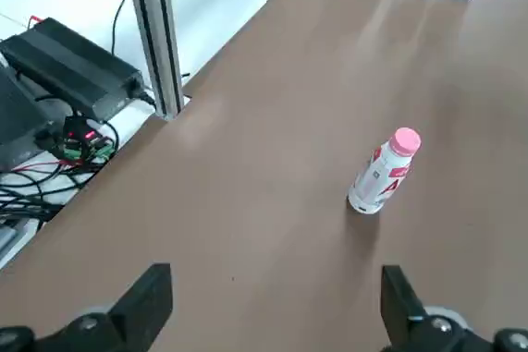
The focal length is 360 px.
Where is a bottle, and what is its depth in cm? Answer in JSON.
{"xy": [376, 182], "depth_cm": 56.9}
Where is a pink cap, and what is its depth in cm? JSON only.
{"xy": [405, 140], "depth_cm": 50.7}
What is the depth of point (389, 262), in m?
0.616
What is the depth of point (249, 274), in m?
0.568
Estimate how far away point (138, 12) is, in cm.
50.9
